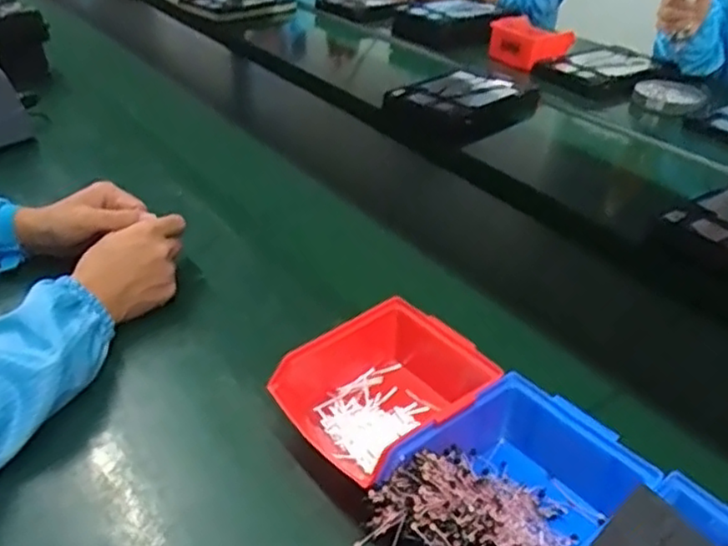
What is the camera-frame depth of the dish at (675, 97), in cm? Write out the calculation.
Edge pixels: (632, 90), (706, 104)
True span across the line of sight ≈ 13.0 cm
Span in pixels = √((706 - 632)² + (104 - 90)²) = 75 px
Focal length ≈ 670 px
Distance from the camera = focal length · true span / span in pixels = 670 · 13.0 / 75 = 116.1 cm
